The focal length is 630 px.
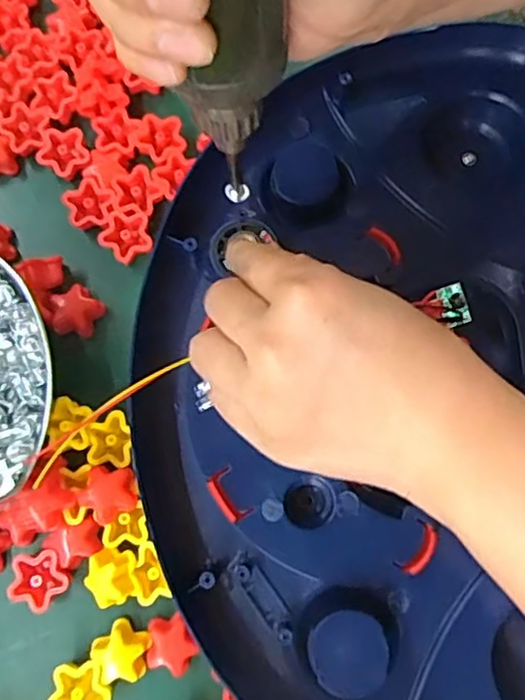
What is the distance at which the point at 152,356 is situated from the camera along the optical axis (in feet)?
1.050

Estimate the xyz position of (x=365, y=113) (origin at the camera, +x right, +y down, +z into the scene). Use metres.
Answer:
(0.052, -0.118, 0.307)

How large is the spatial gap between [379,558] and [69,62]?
0.296 metres

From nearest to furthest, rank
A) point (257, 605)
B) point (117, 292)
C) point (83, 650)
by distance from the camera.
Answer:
point (257, 605)
point (83, 650)
point (117, 292)

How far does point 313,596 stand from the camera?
0.271 metres

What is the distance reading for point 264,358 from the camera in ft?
0.667

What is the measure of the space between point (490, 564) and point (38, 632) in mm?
208

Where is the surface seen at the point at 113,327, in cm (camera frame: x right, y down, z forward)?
(-7.7, -1.2, 32.7)

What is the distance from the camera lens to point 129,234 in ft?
1.051

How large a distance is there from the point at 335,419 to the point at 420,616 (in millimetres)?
116

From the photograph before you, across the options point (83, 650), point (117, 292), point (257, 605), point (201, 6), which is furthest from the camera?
point (117, 292)

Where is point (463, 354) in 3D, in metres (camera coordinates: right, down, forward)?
(0.069, 0.002, 0.213)

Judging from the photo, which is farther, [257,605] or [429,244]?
[429,244]

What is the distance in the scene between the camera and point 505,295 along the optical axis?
289 mm

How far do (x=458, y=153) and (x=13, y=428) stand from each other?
25.0 cm

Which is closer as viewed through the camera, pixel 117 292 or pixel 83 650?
pixel 83 650

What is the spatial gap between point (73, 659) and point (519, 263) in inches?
10.94

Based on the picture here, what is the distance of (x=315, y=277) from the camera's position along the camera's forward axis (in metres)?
0.203

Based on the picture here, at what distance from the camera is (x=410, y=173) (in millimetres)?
308

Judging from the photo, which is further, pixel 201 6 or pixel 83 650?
pixel 83 650

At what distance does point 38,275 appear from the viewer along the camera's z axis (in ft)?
1.019

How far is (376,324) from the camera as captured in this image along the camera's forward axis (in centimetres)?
20.3

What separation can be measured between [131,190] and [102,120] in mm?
43
